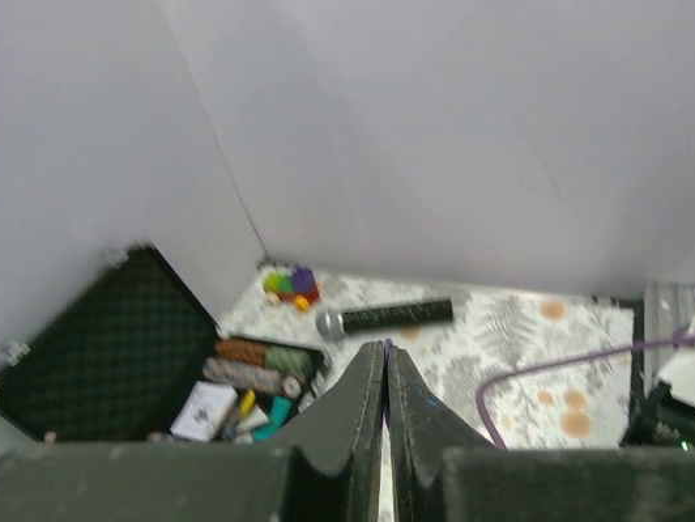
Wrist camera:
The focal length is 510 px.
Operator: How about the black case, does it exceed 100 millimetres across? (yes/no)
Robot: yes
